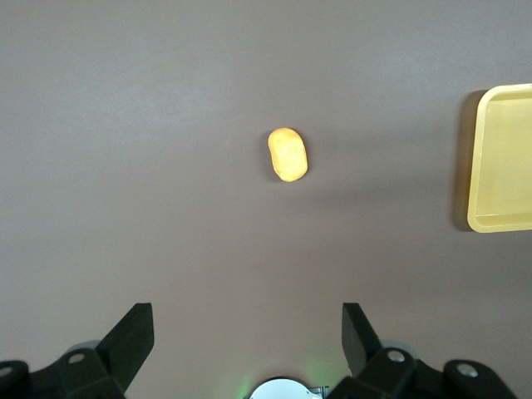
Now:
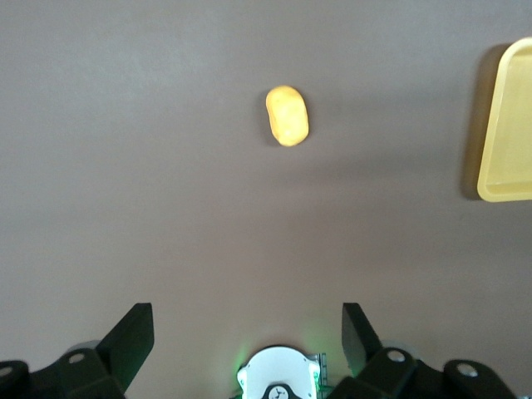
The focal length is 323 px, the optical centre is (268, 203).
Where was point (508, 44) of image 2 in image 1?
[484, 91]
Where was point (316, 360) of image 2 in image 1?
[319, 393]
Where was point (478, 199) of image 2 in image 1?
[469, 230]
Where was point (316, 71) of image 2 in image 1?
[313, 115]
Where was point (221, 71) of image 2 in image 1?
[228, 115]
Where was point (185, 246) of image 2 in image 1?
[191, 276]
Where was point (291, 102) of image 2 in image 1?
[291, 142]
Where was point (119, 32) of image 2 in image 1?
[138, 82]
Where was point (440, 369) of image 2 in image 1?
on the gripper
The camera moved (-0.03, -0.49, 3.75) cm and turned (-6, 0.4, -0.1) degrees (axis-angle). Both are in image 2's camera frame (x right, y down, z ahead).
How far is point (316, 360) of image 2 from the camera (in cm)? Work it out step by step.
Match in image 1: (319, 393)
Lens distortion: small
Without the rotation = (319, 393) rotated by (6, -0.4, 0.1) degrees = (314, 350)
Disparity in y = 350 - 360 = -10 px
Pixels from centre = 350 - 203 = 147 px
Depth = (focal length * move down - pixels from centre * move ahead) / disparity = (323 * (-0.49) - 147 * 3.75) / (-10) = (-158.27 - 551.25) / (-10) = -709.52 / (-10) = 71.0 cm
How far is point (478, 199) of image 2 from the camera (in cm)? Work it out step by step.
Match in image 1: (469, 230)
Lens distortion: small
Without the rotation = (469, 230) rotated by (6, -0.4, 0.1) degrees = (465, 196)
Disparity in x = 465 - 478 = -13 px
Pixels from centre = 465 - 268 = 197 px
Depth = (focal length * move right - pixels from centre * move ahead) / disparity = (323 * (-0.03) - 197 * 3.75) / (-13) = (-9.69 - 738.75) / (-13) = -748.44 / (-13) = 57.6 cm
